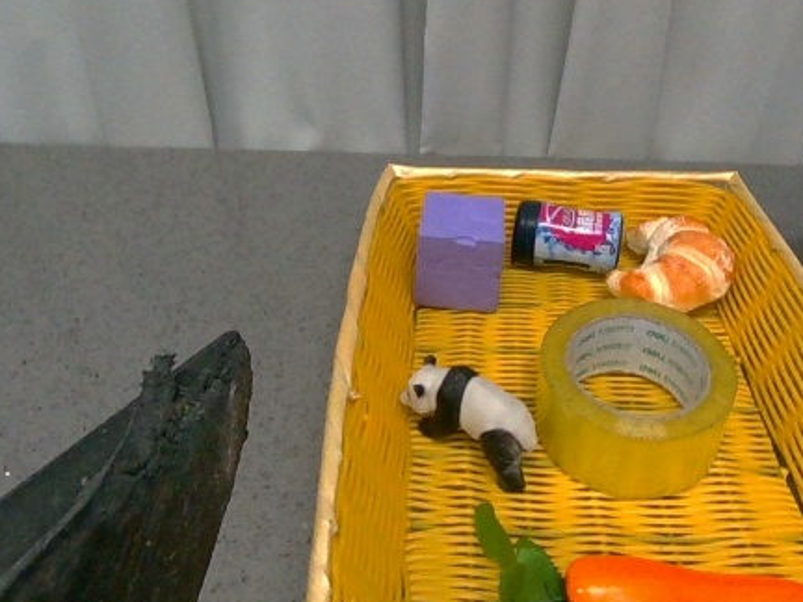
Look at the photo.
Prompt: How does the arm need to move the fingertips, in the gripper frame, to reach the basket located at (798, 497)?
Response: 6.5 in right, 10.6 in down, 7.9 in forward

